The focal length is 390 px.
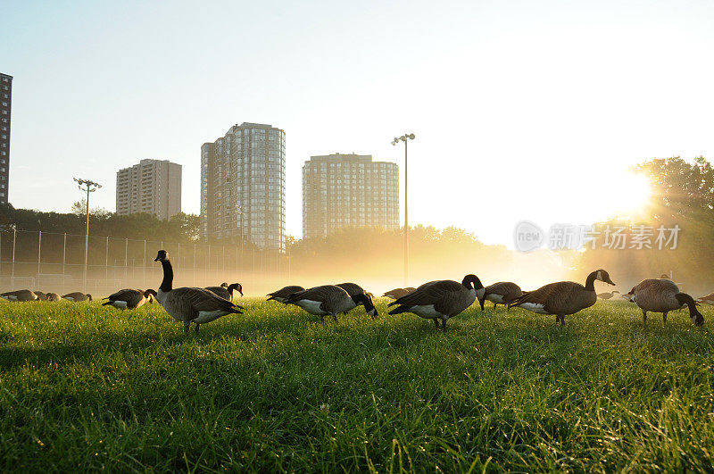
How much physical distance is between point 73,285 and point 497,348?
4596 centimetres

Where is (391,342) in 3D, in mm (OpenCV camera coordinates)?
(599, 1835, 6809)

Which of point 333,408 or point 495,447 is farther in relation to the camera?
point 333,408

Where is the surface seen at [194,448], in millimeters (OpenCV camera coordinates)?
(-1232, 1600, 2957)

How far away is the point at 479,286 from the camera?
1058cm

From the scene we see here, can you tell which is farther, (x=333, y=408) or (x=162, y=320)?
(x=162, y=320)

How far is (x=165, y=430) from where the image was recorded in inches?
122

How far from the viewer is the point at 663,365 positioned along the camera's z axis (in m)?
4.98

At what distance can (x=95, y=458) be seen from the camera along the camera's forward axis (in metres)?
2.79

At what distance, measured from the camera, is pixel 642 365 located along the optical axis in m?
5.10

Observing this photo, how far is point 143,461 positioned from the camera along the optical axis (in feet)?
9.30

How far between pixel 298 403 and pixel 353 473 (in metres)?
1.28

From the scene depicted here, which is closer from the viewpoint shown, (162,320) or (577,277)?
(162,320)

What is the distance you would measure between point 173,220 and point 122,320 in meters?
76.7

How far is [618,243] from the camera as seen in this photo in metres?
38.7

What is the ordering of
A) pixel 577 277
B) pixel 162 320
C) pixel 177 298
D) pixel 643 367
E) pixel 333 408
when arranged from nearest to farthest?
pixel 333 408 < pixel 643 367 < pixel 177 298 < pixel 162 320 < pixel 577 277

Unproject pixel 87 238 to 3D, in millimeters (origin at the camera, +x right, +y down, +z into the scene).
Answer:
(-25149, 166, 36406)

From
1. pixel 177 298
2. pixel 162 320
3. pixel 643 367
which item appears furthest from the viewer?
pixel 162 320

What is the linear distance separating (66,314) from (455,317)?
9935 mm

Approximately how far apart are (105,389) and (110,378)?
315 mm

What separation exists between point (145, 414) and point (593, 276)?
995cm

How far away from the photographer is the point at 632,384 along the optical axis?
4441 millimetres

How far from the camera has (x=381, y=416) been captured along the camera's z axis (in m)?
3.44
